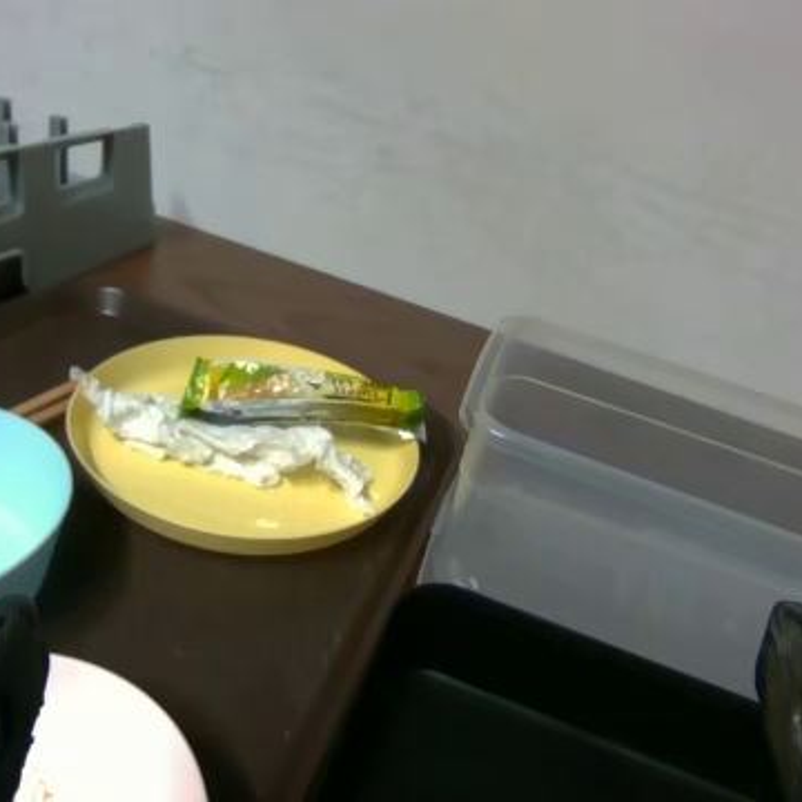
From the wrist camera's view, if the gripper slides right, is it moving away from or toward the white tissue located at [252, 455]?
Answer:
away from
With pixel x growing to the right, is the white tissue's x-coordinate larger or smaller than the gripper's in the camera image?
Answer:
smaller
